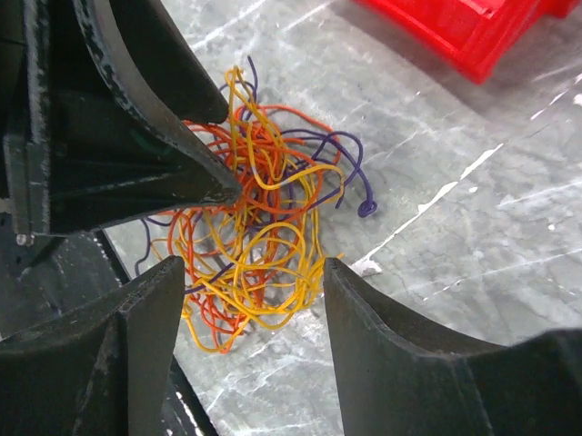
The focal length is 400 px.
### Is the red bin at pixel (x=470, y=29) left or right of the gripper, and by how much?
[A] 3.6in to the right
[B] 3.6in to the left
[A] 3.6in to the right

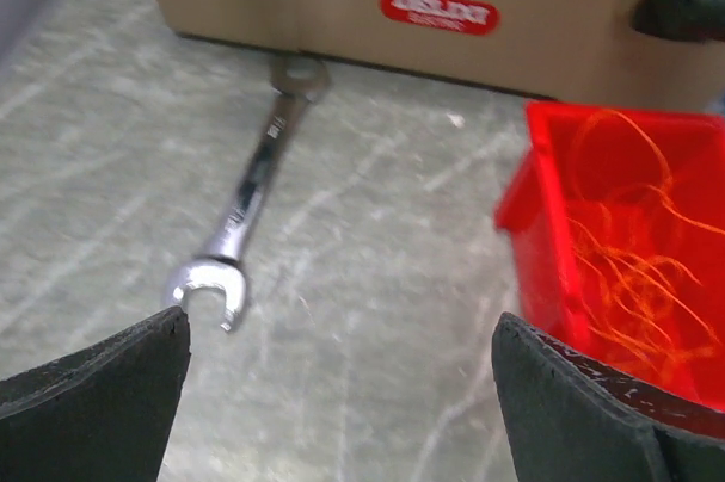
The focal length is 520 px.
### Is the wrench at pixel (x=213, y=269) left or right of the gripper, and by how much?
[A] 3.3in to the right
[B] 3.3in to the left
[B] 3.3in to the left

